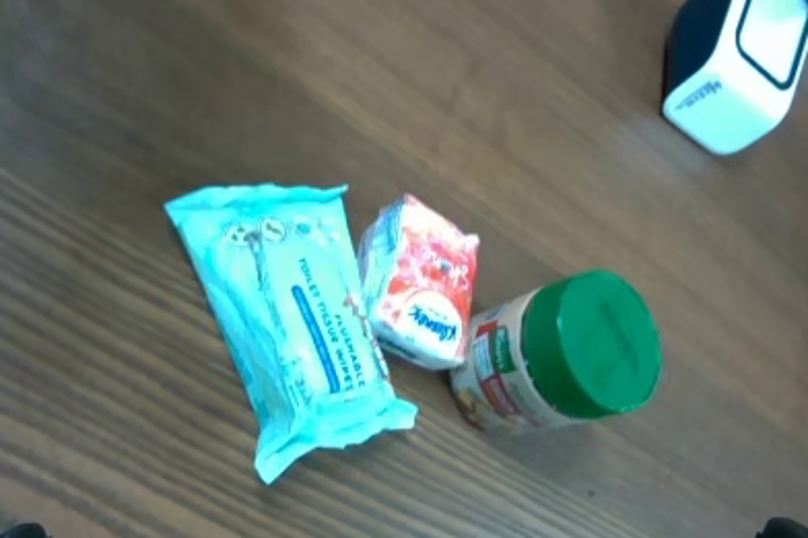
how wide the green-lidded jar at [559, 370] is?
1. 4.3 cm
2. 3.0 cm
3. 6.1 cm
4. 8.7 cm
3
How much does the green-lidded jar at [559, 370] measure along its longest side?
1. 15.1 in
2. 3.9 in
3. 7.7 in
2
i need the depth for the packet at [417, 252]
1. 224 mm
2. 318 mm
2
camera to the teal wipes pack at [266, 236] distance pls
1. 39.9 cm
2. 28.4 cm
2
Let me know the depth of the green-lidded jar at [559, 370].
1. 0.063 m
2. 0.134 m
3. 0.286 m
3
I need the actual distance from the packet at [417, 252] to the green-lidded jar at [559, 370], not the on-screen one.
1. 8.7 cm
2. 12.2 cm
1
